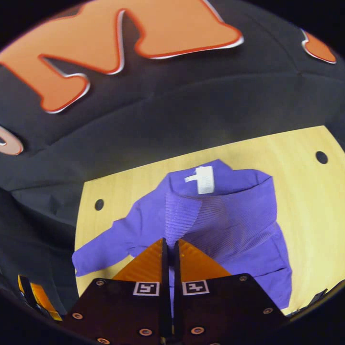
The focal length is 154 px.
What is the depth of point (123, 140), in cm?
38.2
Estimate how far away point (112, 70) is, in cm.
16.9
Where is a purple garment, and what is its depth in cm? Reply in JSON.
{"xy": [235, 229], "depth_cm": 30.3}
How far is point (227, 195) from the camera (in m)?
0.367
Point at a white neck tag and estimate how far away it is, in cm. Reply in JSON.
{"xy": [204, 179], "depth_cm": 45.2}
